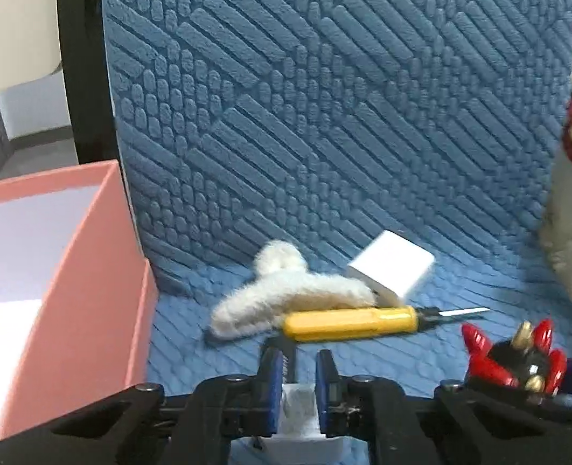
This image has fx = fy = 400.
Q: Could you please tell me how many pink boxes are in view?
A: There is one pink box in view.
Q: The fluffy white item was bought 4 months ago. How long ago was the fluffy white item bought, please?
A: The fluffy white item was bought 4 months ago.
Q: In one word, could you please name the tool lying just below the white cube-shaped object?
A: Screwdriver
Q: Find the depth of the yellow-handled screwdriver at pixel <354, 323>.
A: 10.7 inches.
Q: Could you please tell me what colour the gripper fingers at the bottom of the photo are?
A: Black
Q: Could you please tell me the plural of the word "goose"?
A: Geese
